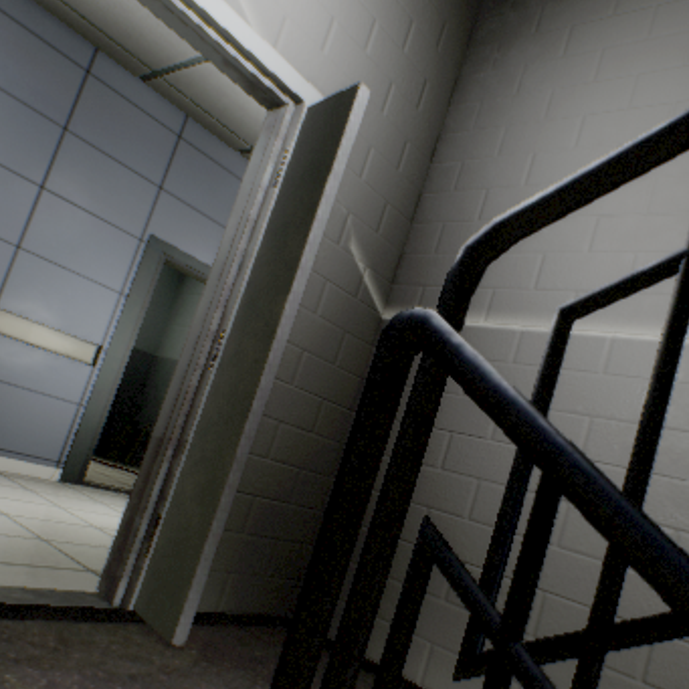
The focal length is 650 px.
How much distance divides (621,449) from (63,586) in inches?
83.9

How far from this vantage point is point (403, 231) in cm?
330

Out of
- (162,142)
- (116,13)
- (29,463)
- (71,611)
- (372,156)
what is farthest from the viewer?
(162,142)

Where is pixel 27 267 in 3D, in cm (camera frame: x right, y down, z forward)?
(-232, -52, 531)

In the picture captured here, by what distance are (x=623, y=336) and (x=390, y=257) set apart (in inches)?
50.4

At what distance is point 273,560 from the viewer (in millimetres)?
2875

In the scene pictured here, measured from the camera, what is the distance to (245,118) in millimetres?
5780

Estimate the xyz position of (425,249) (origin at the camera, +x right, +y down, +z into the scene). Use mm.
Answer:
(416, -447, 3216)

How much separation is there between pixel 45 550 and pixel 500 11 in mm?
3431

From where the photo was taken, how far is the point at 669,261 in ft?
2.63

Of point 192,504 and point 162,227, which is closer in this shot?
point 192,504

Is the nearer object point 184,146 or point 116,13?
point 116,13

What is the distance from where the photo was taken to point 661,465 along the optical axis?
2.07 meters

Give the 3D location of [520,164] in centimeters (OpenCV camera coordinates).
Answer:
(83, -81, 300)

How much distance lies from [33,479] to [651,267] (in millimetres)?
5268

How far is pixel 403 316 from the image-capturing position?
0.93 metres

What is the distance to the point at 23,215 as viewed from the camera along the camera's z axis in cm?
527

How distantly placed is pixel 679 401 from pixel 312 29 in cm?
207

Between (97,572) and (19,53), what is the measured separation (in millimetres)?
4021

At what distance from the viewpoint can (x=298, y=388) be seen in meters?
2.91

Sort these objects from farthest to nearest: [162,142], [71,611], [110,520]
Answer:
[162,142]
[110,520]
[71,611]

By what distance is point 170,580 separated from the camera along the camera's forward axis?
2.26m

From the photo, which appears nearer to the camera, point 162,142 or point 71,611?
point 71,611
